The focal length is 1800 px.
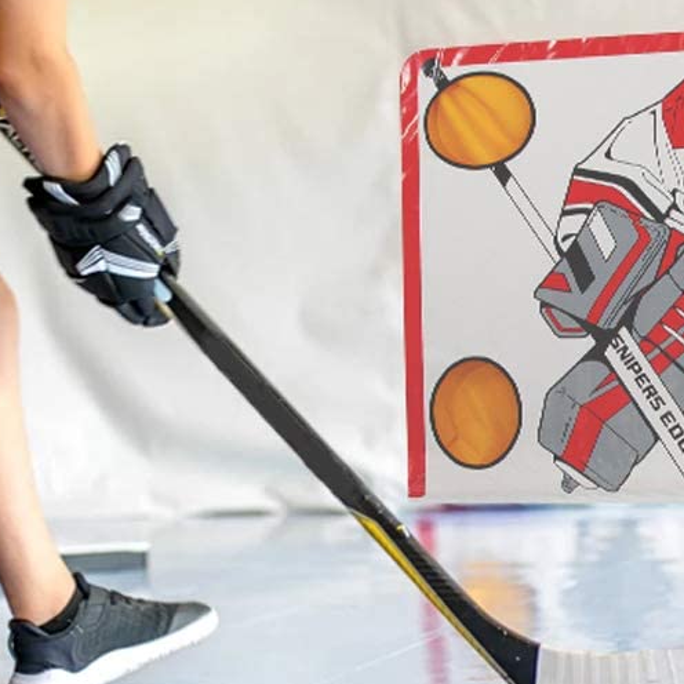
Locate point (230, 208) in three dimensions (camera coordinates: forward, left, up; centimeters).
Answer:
(425, 26, 32)

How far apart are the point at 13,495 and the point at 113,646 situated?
0.56 feet

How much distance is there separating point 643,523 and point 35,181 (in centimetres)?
210

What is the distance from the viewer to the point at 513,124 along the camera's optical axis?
6.37 feet

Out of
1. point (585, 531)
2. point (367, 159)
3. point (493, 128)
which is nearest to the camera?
point (493, 128)

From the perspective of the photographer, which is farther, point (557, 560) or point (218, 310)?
point (218, 310)

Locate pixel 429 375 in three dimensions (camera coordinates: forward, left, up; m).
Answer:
(1.91, -0.09, -0.04)

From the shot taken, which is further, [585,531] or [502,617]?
[585,531]

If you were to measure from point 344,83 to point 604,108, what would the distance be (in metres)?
2.31

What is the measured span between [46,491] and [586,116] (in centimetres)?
277

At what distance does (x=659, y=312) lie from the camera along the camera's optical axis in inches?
73.2

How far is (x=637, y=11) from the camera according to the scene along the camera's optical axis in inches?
154

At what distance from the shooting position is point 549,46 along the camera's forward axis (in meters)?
1.93

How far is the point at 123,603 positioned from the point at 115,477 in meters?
2.67

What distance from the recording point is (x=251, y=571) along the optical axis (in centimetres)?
285

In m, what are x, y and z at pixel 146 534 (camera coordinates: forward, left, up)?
(3.82, 0.42, -0.41)

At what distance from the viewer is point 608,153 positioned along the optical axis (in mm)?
1897

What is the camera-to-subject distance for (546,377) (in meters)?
1.87

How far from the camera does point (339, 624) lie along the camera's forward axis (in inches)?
83.1

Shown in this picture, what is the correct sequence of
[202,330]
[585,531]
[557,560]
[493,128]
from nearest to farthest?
[202,330], [493,128], [557,560], [585,531]

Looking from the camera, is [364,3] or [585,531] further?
[364,3]

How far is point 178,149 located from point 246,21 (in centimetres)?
35

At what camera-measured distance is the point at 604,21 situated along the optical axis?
3940mm
